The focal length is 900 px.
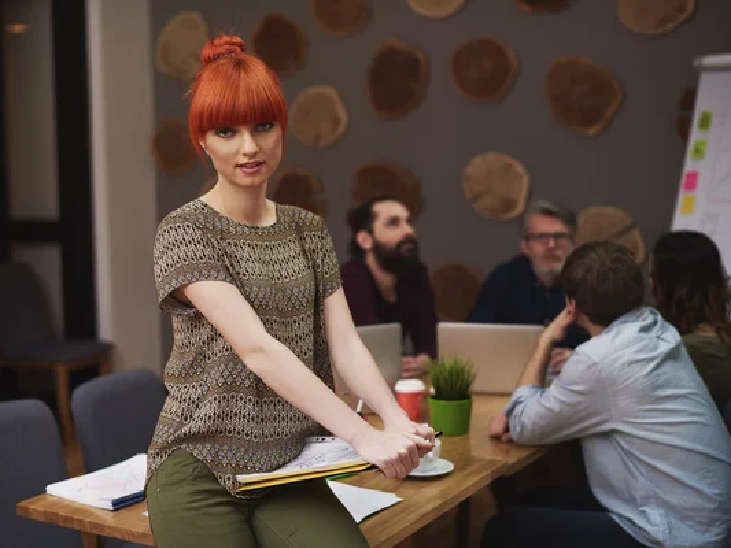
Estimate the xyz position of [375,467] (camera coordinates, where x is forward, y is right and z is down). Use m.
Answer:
(1.32, 0.01, 0.29)

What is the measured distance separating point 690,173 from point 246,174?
2.76m

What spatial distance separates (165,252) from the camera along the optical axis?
1378 mm

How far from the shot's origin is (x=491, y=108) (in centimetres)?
435

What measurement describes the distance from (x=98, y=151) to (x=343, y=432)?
4042mm

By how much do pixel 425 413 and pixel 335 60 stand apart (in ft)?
8.89

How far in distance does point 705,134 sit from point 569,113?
2.21ft

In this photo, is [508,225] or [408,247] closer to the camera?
[408,247]

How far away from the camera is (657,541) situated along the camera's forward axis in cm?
208

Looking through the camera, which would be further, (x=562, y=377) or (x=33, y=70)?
(x=33, y=70)

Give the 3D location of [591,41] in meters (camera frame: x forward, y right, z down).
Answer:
(4.09, 1.03, -1.06)

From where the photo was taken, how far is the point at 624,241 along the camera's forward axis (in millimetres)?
4059

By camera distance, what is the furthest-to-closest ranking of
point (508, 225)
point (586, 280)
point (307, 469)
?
point (508, 225) → point (586, 280) → point (307, 469)

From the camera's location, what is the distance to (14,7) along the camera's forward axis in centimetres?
510

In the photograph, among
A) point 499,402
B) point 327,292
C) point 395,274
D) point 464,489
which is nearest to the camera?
point 327,292

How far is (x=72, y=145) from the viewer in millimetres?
4959

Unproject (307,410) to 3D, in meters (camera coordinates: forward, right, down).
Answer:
(1.31, -0.08, 0.20)

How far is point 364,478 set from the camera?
189cm

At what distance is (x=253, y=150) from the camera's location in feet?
4.56

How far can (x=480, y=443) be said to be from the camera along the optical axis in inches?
87.8

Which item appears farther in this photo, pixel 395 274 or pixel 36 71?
pixel 36 71

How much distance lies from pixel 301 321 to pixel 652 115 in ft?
9.85

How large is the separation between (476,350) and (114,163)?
9.95ft
